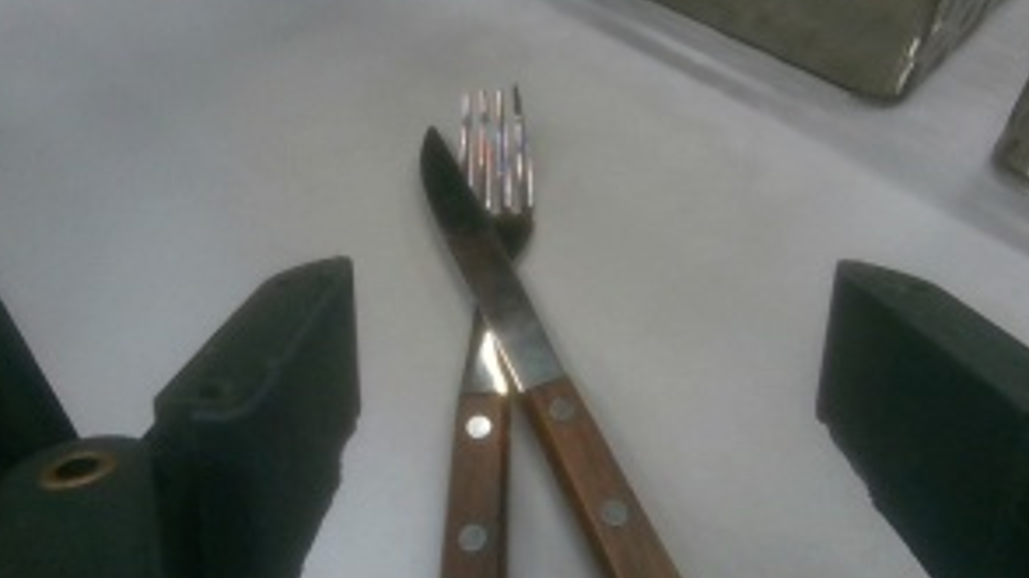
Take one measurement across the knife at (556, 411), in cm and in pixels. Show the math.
Actual span ≈ 1.3 cm
Endpoints: (533, 424), (583, 398)
Span in pixels = √((583 - 533)² + (424 - 398)²) = 56 px
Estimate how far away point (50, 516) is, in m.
0.060
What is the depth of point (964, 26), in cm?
25.1
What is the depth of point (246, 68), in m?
0.299
